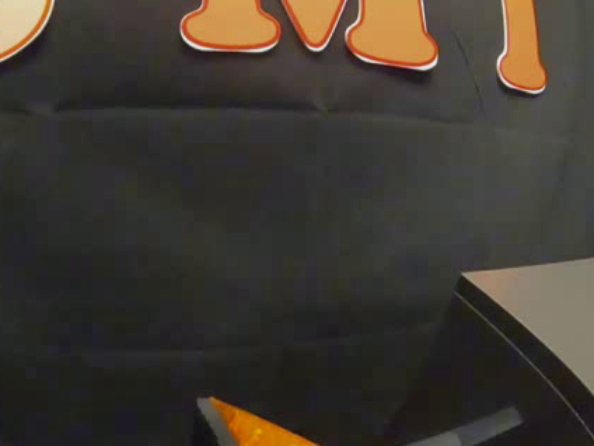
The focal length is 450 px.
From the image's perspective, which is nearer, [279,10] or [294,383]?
[279,10]

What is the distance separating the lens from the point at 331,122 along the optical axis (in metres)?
0.596

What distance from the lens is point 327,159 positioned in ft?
2.007

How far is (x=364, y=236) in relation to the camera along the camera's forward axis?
67.9 centimetres

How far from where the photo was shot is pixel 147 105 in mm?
501

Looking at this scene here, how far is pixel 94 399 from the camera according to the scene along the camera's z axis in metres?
0.636

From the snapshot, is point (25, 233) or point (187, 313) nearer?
point (25, 233)

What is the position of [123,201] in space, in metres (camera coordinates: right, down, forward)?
(-0.215, -0.032, 0.533)

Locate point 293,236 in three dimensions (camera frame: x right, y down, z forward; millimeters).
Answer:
(-5, 21, 635)

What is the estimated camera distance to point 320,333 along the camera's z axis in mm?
720

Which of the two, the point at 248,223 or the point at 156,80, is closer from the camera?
the point at 156,80

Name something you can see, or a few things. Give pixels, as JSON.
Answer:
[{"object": "grey lid", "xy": [589, 348]}]

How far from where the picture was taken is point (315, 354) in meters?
0.736

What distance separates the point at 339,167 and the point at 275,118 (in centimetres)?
12.1

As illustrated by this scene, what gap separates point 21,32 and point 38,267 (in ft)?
1.168

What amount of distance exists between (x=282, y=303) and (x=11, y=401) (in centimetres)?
49.0

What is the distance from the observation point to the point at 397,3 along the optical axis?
574mm

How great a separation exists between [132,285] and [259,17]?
44.0 centimetres
